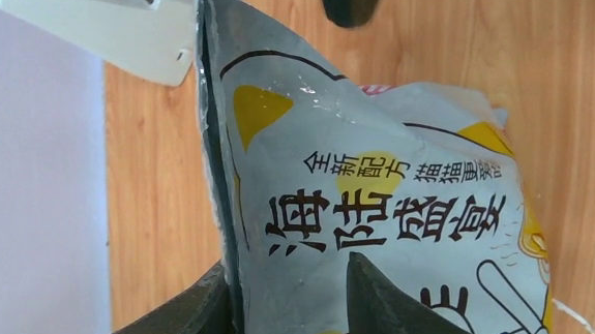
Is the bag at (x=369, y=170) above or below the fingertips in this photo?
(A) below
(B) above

B

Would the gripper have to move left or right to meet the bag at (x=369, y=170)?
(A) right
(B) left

A

